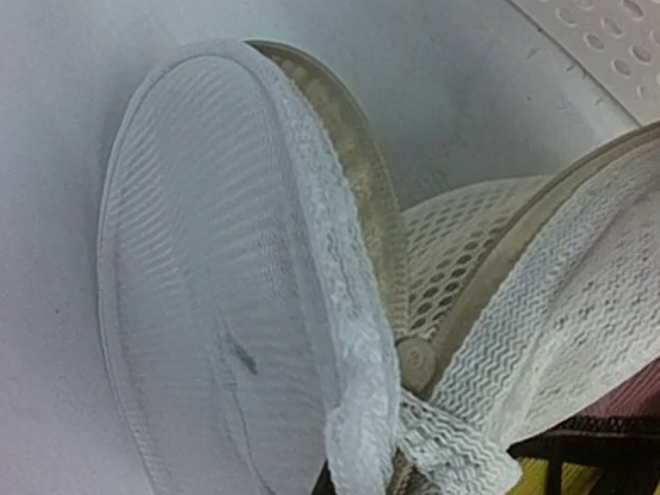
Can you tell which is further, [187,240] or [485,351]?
[187,240]

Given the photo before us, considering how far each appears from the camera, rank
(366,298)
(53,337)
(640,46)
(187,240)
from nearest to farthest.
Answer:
1. (366,298)
2. (187,240)
3. (640,46)
4. (53,337)

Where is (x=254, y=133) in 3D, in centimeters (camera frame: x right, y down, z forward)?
(-1.4, -2.1, 10.5)

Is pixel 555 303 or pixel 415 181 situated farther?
pixel 415 181

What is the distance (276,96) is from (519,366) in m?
0.057

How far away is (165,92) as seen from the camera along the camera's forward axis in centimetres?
14.5

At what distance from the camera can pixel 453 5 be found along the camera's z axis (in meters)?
0.219

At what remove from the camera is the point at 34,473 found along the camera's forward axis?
197mm

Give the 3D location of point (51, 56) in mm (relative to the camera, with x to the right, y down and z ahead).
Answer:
(-114, -74, 209)

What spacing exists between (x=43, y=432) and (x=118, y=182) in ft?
0.331

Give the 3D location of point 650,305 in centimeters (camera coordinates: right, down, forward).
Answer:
(5.0, 1.0, 8.3)

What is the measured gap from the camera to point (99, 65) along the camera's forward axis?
21.0 cm

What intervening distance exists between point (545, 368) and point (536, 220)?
0.025 meters

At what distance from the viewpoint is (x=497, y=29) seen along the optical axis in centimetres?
21.9

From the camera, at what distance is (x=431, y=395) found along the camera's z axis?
0.078 m

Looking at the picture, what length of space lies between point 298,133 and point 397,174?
5.13 inches

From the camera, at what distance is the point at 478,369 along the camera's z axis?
80mm

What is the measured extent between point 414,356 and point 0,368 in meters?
0.186

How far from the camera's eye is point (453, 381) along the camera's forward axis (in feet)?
0.258

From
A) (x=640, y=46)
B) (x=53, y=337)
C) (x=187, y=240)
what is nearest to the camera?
(x=187, y=240)

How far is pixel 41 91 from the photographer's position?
20.8cm

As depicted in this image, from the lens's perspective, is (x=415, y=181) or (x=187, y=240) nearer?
(x=187, y=240)

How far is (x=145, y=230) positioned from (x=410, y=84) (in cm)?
11.3
